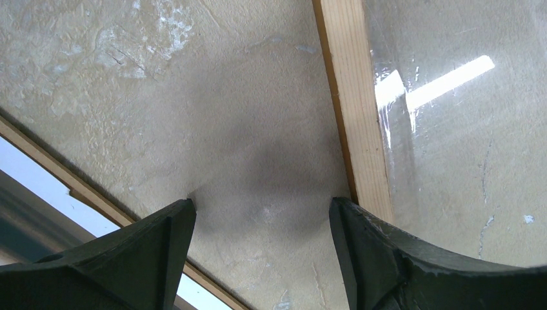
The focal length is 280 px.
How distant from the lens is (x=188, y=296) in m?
0.172

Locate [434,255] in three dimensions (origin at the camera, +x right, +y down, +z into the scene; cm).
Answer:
(4.2, 2.6, 7.3)

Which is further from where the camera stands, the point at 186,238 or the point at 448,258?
the point at 186,238

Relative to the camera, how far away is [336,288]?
17.4cm

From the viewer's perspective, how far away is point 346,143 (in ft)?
0.429

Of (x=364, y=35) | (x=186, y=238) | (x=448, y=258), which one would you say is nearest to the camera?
(x=448, y=258)

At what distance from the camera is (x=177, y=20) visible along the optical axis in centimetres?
11.8

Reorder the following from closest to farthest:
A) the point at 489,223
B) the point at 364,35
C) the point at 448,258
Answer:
the point at 448,258, the point at 364,35, the point at 489,223

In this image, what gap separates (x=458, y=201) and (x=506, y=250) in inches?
1.97

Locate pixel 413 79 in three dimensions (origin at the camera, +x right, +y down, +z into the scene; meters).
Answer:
(0.063, -0.036, 0.127)

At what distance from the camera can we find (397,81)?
0.128 metres

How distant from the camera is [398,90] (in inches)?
5.08

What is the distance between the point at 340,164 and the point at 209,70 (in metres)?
0.078

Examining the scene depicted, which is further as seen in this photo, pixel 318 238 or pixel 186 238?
pixel 318 238

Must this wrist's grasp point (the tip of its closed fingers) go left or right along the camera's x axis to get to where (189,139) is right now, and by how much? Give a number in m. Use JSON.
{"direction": "left", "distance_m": 0.036}

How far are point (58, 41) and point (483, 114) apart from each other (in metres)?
0.200

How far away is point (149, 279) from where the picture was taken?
98 mm

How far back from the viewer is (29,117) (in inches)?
5.28

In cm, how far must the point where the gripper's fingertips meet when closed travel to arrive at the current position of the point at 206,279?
6.5

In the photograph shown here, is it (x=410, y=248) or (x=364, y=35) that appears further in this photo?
(x=364, y=35)

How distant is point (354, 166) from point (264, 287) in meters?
0.098

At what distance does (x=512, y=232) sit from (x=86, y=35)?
0.244 metres

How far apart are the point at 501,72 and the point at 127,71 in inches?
6.78

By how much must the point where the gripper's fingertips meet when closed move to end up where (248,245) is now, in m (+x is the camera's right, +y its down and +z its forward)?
(-0.009, 0.026, 0.014)

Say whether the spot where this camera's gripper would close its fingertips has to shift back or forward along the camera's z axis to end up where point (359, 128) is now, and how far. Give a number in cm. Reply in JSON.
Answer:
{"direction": "back", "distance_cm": 2.2}

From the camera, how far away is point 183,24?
0.391ft

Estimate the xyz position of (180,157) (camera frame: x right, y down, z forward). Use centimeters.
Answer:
(-5.0, 0.0, 14.2)
